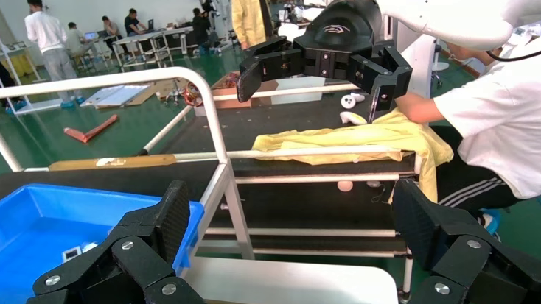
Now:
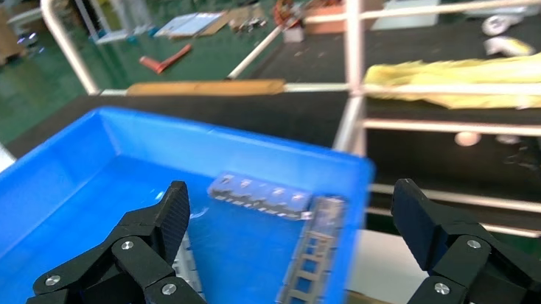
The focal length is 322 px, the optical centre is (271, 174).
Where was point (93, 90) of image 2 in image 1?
[17, 168]
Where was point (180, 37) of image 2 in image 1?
[107, 108]
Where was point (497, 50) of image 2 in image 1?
[346, 120]
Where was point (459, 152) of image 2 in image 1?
[339, 197]
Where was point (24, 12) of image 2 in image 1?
out of view
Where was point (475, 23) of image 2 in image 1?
[338, 99]
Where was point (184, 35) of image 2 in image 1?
[111, 105]
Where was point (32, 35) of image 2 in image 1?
out of view
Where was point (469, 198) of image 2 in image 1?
[348, 232]
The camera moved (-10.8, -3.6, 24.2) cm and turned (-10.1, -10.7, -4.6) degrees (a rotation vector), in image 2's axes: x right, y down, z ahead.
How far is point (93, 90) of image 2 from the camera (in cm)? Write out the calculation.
In image 1: (17, 168)
Lens distortion: small
Without the rotation = (17, 168) rotated by (10.1, 10.7, 4.6) degrees = (102, 98)
Disparity in x = 102 - 93 = 9 px, too small to triangulate
Depth ≈ 75.5 cm
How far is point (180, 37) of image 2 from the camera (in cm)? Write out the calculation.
In image 1: (107, 108)
Lens distortion: small
Without the rotation = (107, 108) rotated by (10.1, 10.7, 4.6) degrees = (178, 43)
Disparity in y = 43 - 37 = 6 px, too small to triangulate
Depth ≈ 396.0 cm
